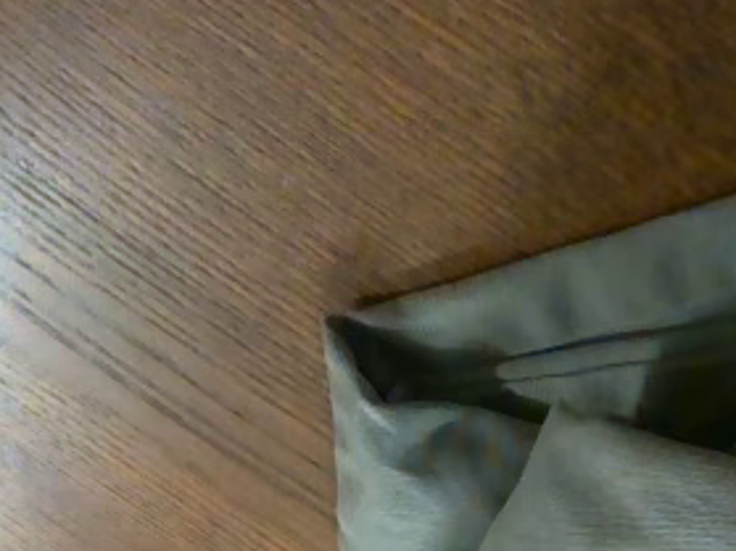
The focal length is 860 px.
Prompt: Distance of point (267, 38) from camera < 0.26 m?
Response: Yes

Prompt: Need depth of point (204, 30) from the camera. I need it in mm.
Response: 158 mm

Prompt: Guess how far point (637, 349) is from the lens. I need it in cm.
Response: 15.6 cm

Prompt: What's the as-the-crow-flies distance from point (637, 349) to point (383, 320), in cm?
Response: 4.8 cm

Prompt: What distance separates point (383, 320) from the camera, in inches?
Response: 6.6 in

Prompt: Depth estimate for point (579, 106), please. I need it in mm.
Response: 144 mm

